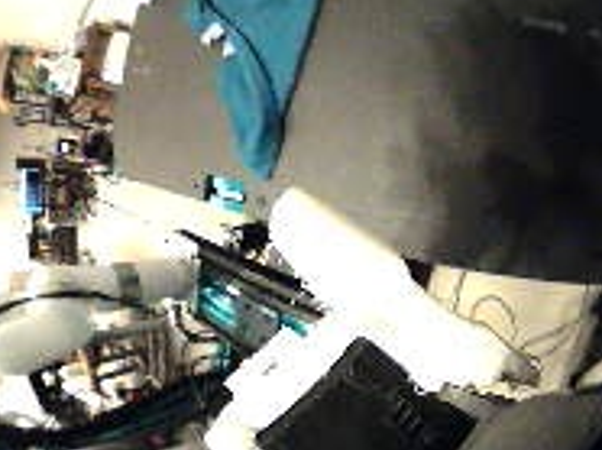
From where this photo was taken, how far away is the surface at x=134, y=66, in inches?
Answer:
It's 19.8 in away.
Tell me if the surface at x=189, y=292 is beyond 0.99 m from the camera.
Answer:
No
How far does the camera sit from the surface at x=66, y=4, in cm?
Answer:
The depth is 56.1 cm.
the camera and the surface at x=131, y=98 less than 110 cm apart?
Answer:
Yes
